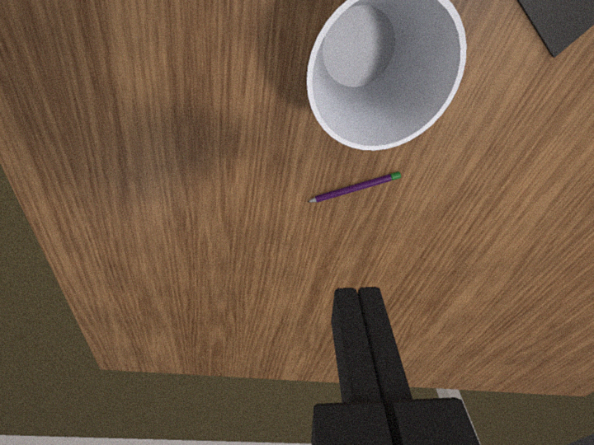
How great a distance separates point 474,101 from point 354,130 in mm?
138

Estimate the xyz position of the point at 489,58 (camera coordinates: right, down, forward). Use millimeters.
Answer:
(155, -132, 245)

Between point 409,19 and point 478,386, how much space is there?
0.735 metres

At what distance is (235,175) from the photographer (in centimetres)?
31.0

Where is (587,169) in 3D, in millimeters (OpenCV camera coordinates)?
(299, -55, 314)

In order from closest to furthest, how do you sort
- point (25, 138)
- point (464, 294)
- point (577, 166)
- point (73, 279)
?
point (25, 138), point (577, 166), point (73, 279), point (464, 294)

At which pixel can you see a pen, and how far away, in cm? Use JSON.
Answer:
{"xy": [356, 187], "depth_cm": 31.4}

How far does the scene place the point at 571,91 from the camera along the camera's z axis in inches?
10.39

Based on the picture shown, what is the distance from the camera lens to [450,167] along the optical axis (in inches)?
12.17

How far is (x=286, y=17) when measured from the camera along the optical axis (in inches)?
8.86

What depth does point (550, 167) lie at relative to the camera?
0.312 meters

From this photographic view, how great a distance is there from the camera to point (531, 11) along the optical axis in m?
0.223

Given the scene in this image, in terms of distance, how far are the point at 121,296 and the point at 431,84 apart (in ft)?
1.474

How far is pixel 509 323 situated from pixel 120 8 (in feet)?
2.082

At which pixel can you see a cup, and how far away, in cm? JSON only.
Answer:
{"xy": [385, 70], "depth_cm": 24.5}

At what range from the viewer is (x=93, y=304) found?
440 millimetres

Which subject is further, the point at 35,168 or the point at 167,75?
the point at 35,168

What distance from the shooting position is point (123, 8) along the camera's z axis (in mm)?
219

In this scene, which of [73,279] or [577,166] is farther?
[73,279]
